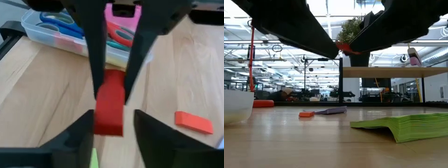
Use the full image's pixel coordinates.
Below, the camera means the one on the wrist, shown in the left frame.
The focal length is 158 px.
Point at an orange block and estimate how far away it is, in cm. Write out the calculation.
Pixel: (192, 121)
Endpoints: (174, 116), (213, 128)
Span in pixels = √((213 - 174)² + (128 - 116)²) = 41 px
Actual span ≈ 5.3 cm
Depth = focal length × actual span / span in pixels = 158 × 5.3 / 41 = 20.4 cm
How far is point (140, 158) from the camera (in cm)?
18.4
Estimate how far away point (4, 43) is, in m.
0.26
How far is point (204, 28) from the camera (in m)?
0.38
